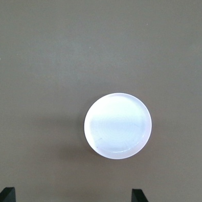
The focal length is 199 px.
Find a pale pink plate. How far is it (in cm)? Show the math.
Pixel: (117, 126)
Edge pixels: (84, 126), (151, 126)
Size in the image = 151 - 84 = 67 px
Physical size ≈ 18.6 cm
Depth = focal length × physical size / size in the image = 199 × 18.6 / 67 = 55.2 cm
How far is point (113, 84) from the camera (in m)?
0.543
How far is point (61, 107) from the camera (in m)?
0.553
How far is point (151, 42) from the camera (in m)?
0.525
